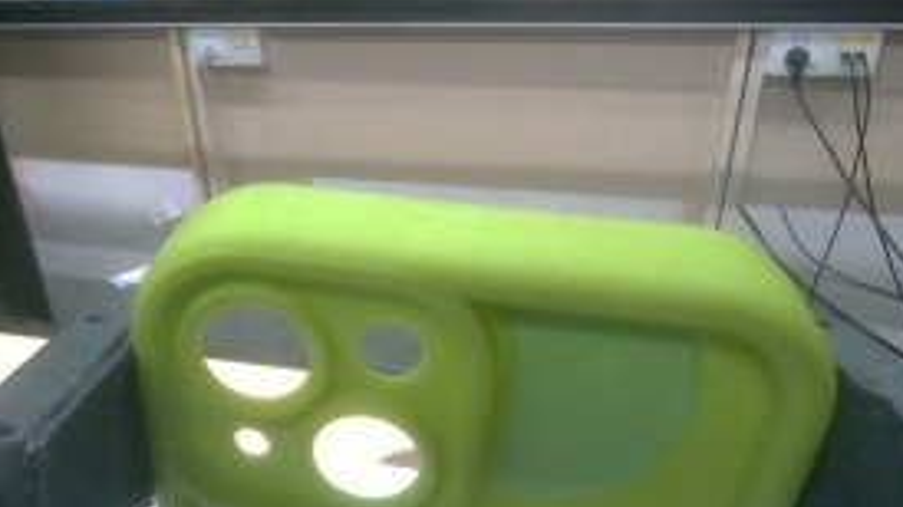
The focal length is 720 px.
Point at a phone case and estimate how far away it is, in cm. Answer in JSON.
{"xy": [479, 502], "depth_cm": 8.4}
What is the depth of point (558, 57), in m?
1.46
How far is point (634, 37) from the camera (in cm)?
140.0
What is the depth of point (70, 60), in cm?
171.6
